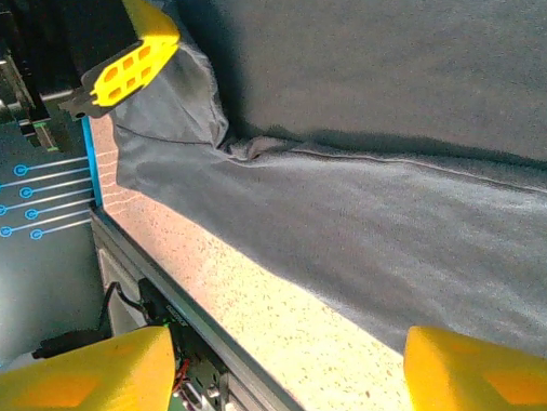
Point column 205, row 290 is how far from point column 394, row 211? Measure in centimetres.
Answer:
26.2
How far is point column 205, row 290 from where the picture was taken? Measure in centimetres.
Answer:
42.7
How far is point column 95, row 341 from me, looking through this camera? Measure in centimetres.
Answer:
44.8
Say the depth of point column 443, row 156. Measure in centimetres.
Answer:
18.3
How far back from the lens is point column 392, row 11? Measure in centimetres.
Answer:
18.1
Which is further into the scene, point column 25, row 400 or point column 75, row 294?
Answer:
point column 75, row 294
